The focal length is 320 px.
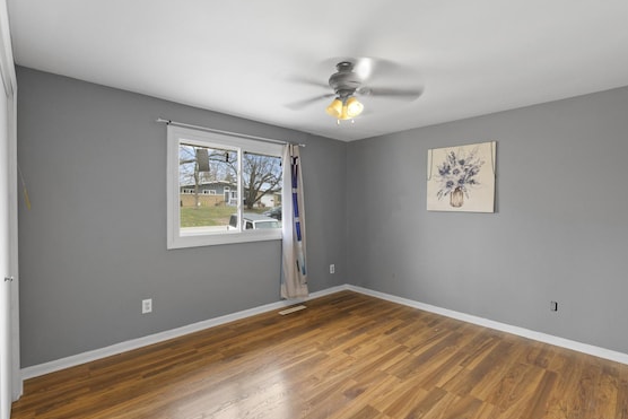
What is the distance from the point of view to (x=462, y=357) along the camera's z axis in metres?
2.76

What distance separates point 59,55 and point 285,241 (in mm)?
2686

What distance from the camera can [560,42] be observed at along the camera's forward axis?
192 cm

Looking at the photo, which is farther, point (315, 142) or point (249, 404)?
point (315, 142)

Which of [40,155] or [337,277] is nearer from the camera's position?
[40,155]

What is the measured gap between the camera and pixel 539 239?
3.08m

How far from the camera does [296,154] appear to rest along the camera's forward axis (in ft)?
13.4

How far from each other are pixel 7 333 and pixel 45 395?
567 mm

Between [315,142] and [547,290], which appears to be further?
[315,142]

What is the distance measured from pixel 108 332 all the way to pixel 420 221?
344cm

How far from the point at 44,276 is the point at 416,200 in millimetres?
3744

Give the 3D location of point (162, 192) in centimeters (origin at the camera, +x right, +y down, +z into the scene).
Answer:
(-143, -16, 307)

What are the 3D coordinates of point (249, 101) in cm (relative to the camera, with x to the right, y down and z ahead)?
(-61, -103, 306)

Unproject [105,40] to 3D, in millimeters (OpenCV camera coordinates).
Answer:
(-1277, -1040, 1989)

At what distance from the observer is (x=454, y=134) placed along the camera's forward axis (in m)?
3.67

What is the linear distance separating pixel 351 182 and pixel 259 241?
178 cm

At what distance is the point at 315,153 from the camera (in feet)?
14.7

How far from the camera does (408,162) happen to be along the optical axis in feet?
13.5

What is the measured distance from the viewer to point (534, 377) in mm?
2424

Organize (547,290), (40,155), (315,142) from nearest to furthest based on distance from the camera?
(40,155) < (547,290) < (315,142)

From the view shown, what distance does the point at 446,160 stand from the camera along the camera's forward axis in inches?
146

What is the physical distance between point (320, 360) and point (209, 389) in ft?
2.91

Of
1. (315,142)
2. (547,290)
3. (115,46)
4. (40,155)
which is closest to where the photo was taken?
(115,46)
